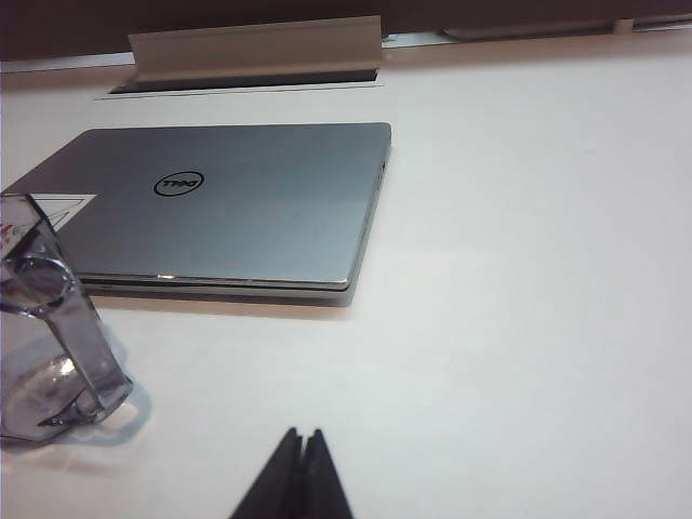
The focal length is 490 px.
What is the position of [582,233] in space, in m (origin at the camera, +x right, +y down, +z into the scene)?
(0.155, -0.017, 0.332)

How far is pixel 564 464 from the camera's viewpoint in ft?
0.686

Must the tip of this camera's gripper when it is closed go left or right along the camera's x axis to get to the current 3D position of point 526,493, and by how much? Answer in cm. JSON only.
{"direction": "right", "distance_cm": 7.9}

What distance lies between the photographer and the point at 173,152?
0.451 m

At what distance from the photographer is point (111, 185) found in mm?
411

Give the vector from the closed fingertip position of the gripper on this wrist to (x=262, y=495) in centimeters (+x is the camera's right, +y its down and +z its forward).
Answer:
(-0.6, 0.1, -1.6)

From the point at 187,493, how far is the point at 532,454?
0.494 feet

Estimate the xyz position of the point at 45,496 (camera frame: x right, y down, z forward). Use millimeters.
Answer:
(-137, 107, 220)

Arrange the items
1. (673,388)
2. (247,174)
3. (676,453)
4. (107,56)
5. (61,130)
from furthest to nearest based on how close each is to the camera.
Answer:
1. (107,56)
2. (61,130)
3. (247,174)
4. (673,388)
5. (676,453)

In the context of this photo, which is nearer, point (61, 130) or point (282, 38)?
point (61, 130)

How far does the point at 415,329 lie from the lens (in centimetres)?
27.8

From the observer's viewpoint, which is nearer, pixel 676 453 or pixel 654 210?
pixel 676 453

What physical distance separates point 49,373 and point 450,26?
636mm

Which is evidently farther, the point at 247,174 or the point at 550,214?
the point at 247,174

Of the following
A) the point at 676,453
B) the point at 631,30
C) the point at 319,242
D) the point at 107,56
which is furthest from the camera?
the point at 107,56

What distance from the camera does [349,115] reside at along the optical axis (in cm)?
53.5

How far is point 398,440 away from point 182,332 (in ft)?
0.481

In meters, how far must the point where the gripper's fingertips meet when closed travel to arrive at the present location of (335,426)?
0.145

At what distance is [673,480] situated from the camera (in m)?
0.198

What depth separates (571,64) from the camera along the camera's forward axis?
1.930 feet

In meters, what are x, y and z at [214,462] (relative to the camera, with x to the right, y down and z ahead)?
(-0.063, 0.093, 0.226)

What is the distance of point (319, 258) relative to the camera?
0.306 m

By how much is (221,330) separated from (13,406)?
0.112 m

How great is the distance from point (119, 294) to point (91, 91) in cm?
50.3

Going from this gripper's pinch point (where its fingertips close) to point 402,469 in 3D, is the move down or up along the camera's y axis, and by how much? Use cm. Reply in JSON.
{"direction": "down", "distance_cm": 5.5}

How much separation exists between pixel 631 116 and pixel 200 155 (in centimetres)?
40.0

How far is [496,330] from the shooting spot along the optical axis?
27.2 centimetres
